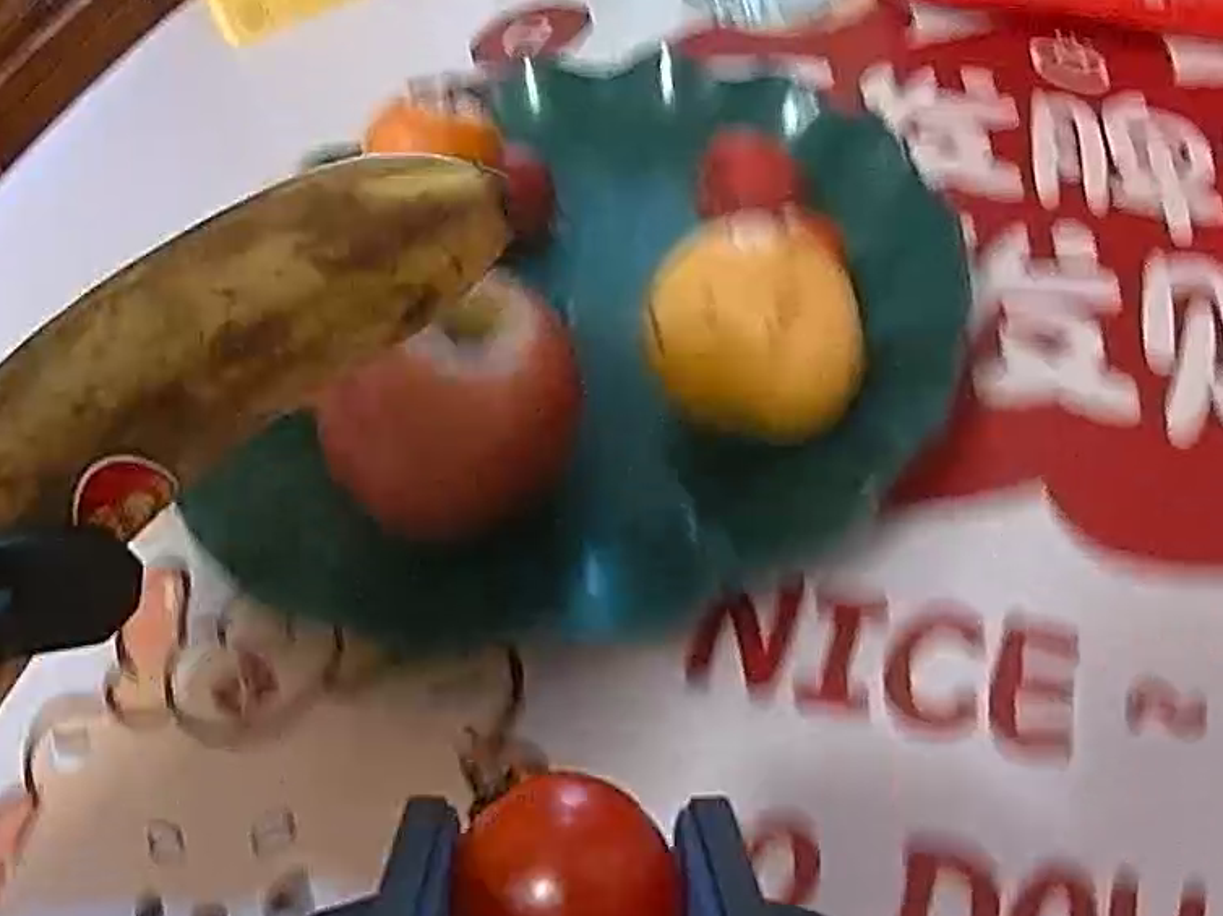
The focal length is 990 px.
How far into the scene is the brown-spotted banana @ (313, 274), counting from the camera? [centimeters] ~12.9 cm.
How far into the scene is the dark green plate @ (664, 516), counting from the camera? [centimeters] ~24.6 cm.
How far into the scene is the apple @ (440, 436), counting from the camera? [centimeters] ~21.8 cm.
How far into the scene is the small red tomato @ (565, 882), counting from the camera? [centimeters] ~10.4 cm.
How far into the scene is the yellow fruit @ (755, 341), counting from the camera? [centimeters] ~21.6 cm.
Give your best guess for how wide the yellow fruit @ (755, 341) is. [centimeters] ~5.2 cm.
